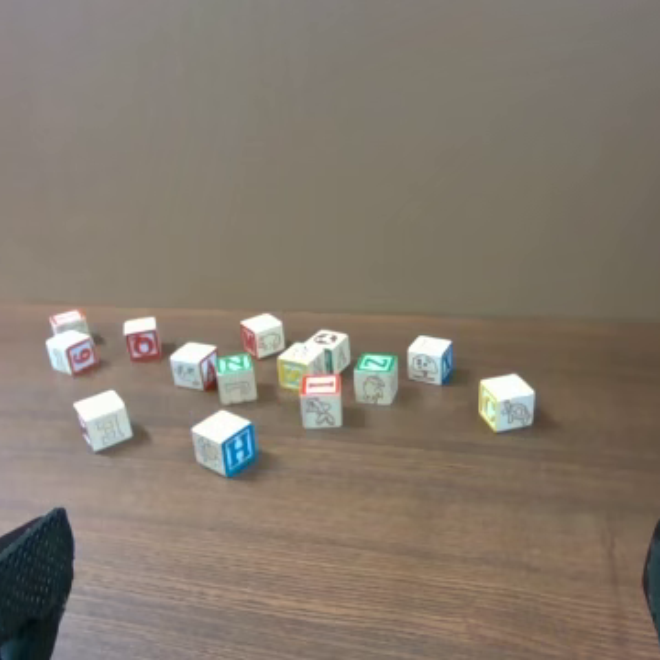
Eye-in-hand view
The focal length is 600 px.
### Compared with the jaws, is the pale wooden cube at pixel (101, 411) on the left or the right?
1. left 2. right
1. left

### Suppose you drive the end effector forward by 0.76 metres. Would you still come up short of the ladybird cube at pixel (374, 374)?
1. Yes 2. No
2. No

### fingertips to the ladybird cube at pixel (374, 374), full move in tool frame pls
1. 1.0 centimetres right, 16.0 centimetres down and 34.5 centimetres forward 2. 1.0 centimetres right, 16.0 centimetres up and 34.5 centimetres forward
1. 1.0 centimetres right, 16.0 centimetres down and 34.5 centimetres forward

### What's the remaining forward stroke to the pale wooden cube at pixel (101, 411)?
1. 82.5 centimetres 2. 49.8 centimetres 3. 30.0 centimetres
3. 30.0 centimetres

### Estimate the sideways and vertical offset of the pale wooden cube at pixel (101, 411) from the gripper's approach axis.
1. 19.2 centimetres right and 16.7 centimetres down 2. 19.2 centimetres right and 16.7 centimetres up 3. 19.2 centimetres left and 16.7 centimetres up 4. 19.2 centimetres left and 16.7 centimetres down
4. 19.2 centimetres left and 16.7 centimetres down

